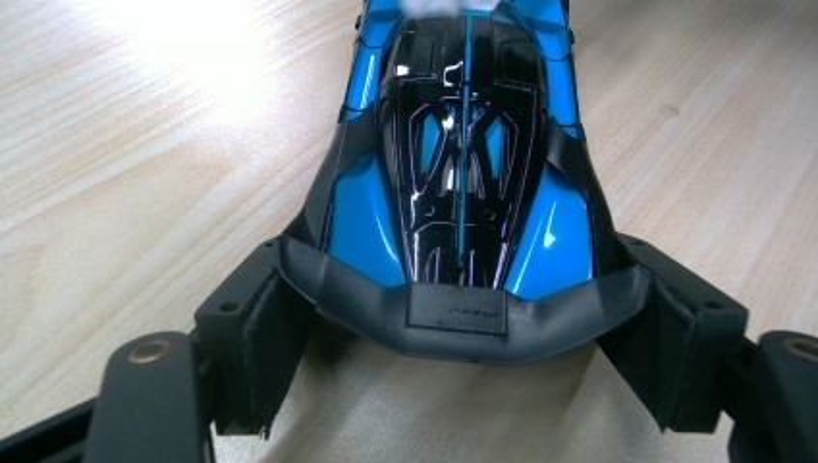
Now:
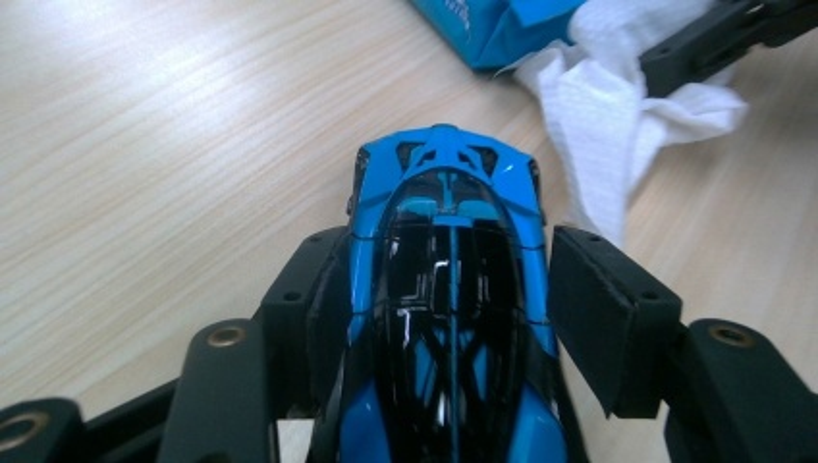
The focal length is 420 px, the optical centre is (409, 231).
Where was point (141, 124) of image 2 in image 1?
out of view
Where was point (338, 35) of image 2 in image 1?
out of view
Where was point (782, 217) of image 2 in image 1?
out of view
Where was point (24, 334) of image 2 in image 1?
[29, 143]
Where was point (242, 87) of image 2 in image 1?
out of view
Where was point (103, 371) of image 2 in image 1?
[104, 176]
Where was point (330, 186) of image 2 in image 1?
[342, 28]
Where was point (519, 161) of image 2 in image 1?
out of view
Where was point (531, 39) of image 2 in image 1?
out of view
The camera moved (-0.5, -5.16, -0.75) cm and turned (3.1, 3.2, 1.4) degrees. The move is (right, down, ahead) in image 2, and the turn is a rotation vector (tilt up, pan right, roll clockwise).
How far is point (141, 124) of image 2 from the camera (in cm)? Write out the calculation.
Same point in image 1: out of view, so can't triangulate
Depth ≈ 18.9 cm
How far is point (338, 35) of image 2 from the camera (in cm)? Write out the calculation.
Same point in image 1: out of view, so can't triangulate
Depth ≈ 23.3 cm
